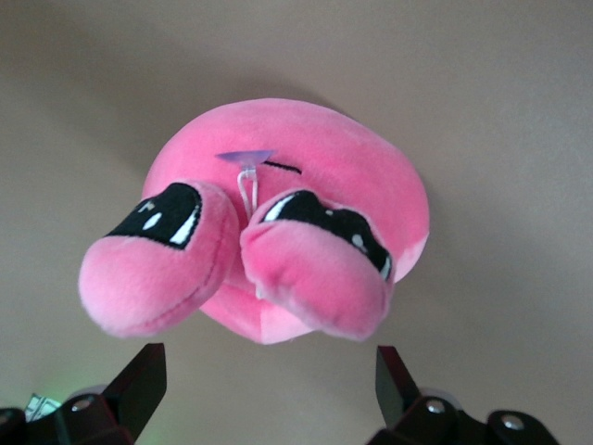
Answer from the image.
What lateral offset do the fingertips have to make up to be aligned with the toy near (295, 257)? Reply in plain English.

Just about 0.9 cm to the right.

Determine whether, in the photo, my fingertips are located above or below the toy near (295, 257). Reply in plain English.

The fingertips appear below the toy near (295, 257) in the photo.

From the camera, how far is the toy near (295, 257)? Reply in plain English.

Maybe 11.1 cm.

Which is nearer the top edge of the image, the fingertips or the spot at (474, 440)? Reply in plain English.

The fingertips are closer to the top edge than the spot at (474, 440).

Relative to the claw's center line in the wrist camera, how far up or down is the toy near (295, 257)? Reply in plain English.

5.5 cm up in the tool frame.

